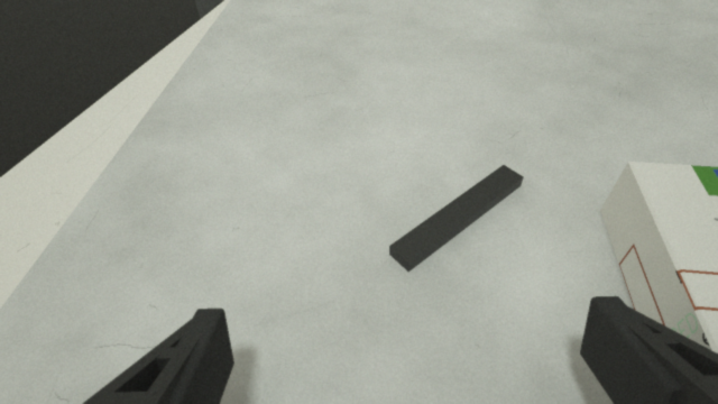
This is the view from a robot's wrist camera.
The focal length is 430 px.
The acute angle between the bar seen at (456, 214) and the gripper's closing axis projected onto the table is 39 deg.
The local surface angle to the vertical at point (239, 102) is 90 deg.
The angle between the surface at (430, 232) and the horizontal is 0 deg.
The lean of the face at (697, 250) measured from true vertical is 90 deg.
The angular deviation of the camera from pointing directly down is 43 deg.
